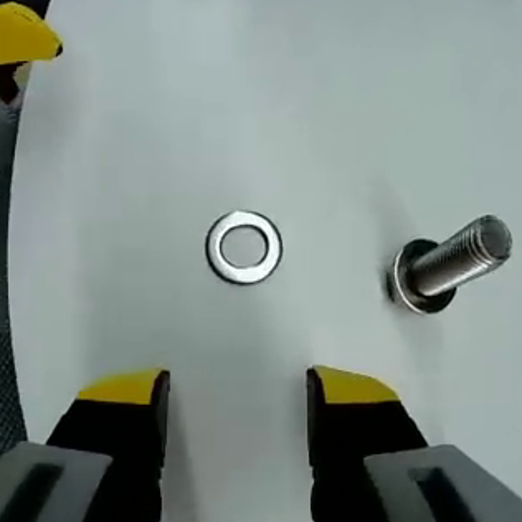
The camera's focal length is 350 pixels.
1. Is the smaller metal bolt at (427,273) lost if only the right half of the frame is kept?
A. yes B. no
B
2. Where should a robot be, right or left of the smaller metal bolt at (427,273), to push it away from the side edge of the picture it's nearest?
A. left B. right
B
